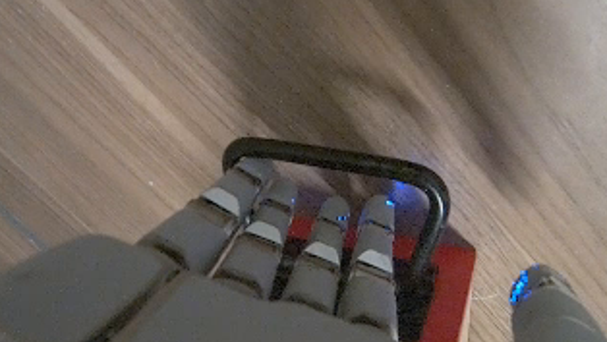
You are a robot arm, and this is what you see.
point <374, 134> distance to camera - 19.7 cm.
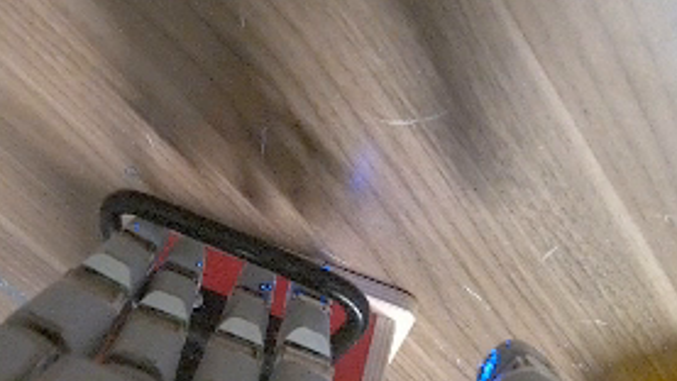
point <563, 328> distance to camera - 23.1 cm.
